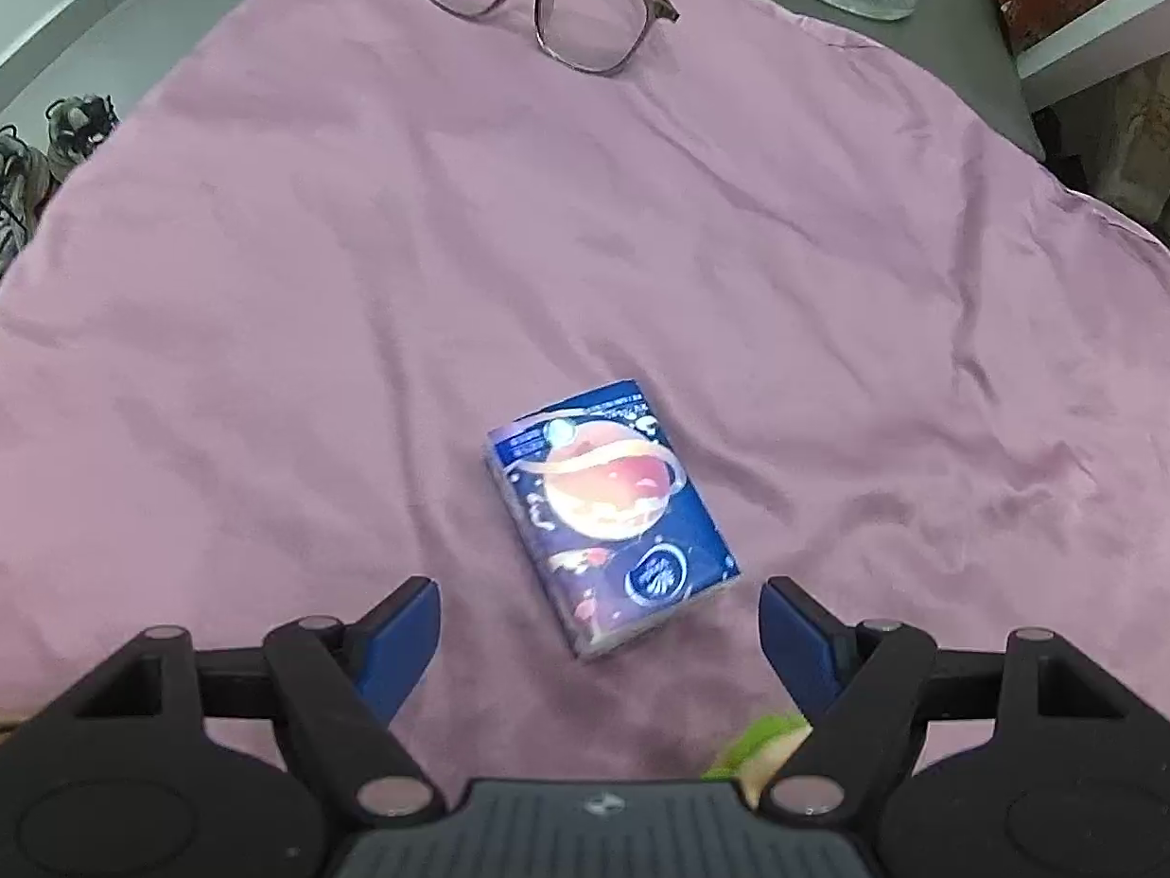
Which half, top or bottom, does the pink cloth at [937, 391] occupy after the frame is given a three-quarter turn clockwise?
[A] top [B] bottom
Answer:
A
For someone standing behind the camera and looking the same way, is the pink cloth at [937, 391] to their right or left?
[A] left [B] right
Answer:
B
